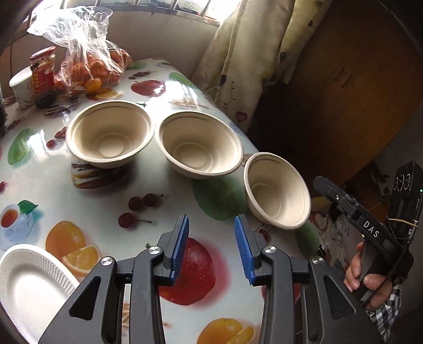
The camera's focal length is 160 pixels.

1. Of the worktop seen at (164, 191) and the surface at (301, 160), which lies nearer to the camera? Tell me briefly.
It's the worktop seen at (164, 191).
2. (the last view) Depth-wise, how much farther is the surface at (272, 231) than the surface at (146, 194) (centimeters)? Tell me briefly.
The surface at (272, 231) sits 4 centimeters further back.
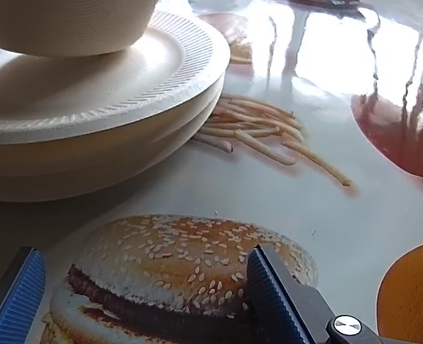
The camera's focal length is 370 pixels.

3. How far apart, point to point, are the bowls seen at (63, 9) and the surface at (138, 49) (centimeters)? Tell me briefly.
Estimated: 6 centimeters.
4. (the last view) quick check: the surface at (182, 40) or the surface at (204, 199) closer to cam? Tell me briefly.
The surface at (204, 199), I think.
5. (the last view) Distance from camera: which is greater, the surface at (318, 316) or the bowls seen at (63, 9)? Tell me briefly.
I'd go with the bowls seen at (63, 9).
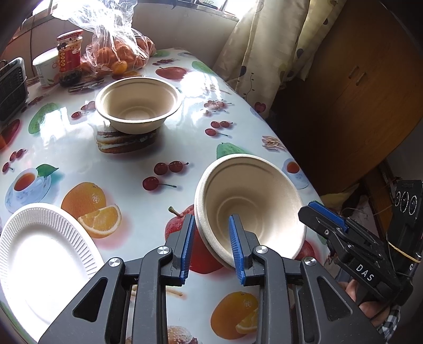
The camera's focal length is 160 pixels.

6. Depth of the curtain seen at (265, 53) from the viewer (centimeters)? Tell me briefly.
Depth: 40 centimeters.
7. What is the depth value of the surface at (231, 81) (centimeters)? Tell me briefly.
It's about 66 centimeters away.
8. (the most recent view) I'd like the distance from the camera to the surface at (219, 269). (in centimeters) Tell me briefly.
It's about 16 centimeters away.
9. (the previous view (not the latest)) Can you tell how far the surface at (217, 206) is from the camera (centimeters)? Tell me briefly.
15 centimeters, roughly.
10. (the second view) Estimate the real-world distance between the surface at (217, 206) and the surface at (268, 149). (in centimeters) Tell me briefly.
About 4 centimeters apart.
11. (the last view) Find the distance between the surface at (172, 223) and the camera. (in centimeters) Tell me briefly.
Approximately 18 centimeters.
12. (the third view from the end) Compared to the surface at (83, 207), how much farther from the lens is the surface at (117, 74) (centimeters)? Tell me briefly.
The surface at (117, 74) is 13 centimeters farther back.
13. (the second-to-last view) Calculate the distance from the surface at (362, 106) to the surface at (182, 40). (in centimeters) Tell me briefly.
That's roughly 11 centimeters.
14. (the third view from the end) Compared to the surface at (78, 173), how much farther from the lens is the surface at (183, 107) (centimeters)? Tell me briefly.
It's 16 centimeters deeper.
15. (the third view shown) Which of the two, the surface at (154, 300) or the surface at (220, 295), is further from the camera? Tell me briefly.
The surface at (220, 295) is deeper.
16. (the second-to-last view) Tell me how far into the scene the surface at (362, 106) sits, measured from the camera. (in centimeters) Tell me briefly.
About 19 centimeters.
